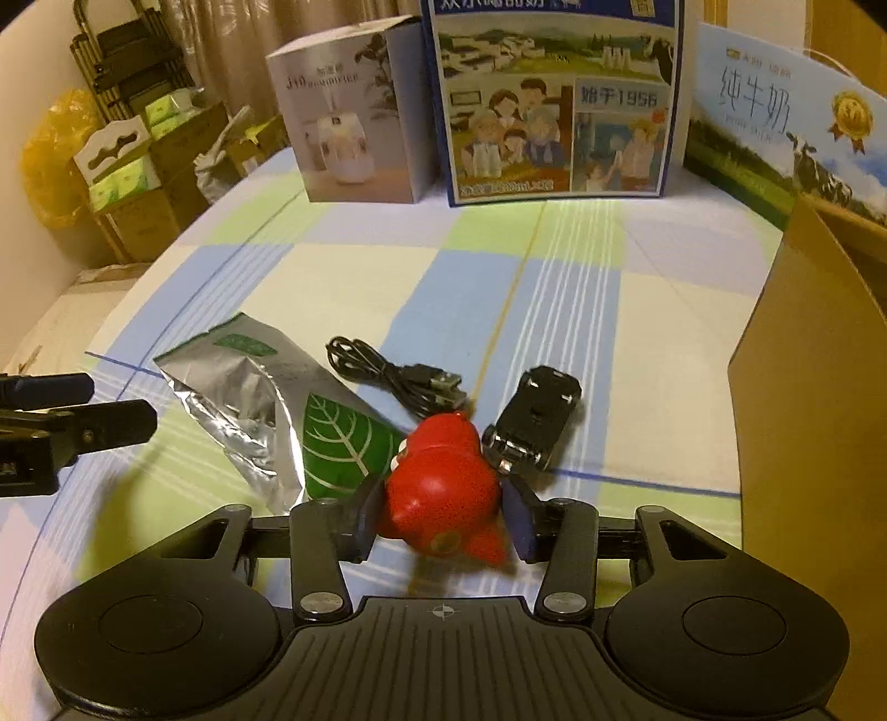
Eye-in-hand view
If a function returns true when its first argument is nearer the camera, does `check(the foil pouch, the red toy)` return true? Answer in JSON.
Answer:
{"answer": "no"}
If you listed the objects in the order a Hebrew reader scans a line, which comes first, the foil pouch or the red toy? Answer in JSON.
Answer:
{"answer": "the red toy"}
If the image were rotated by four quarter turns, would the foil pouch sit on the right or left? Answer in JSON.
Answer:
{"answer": "left"}
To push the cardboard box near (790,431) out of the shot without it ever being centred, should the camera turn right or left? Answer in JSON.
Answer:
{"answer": "left"}
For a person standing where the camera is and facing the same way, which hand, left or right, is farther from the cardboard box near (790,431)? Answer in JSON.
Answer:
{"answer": "left"}
